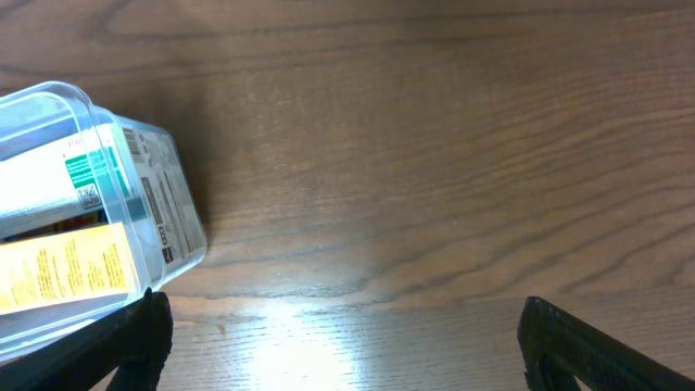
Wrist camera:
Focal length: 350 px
What is the remaining forward travel for the fingers to reach the container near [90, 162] (cm)?
about 10.4 centimeters
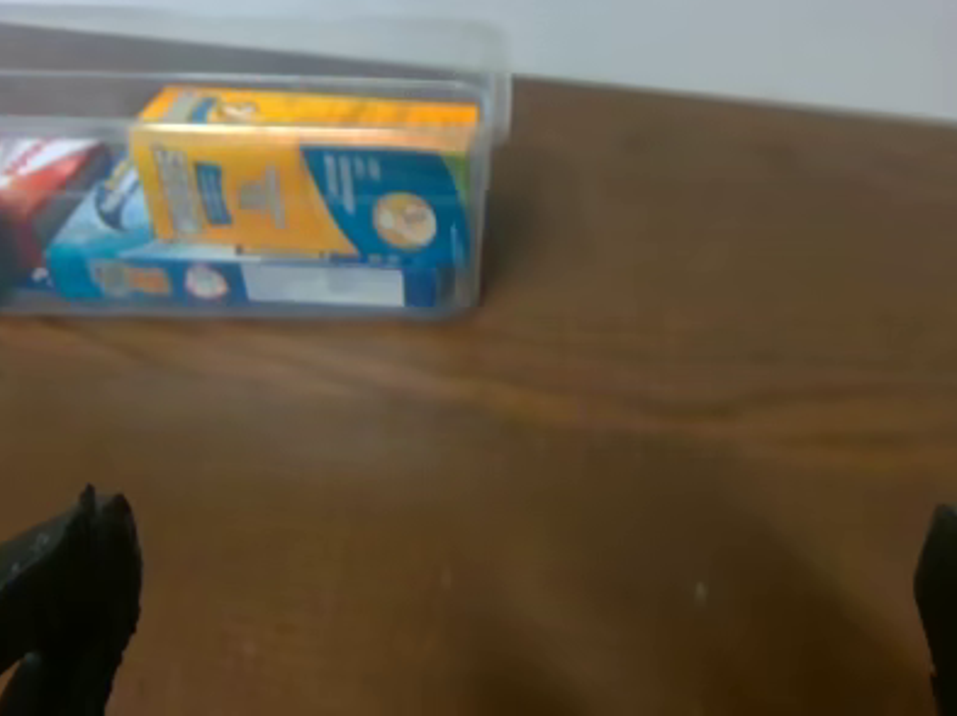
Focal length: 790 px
What is the remaining forward travel for the fingers to reach the container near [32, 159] (cm)?
about 22.2 centimeters
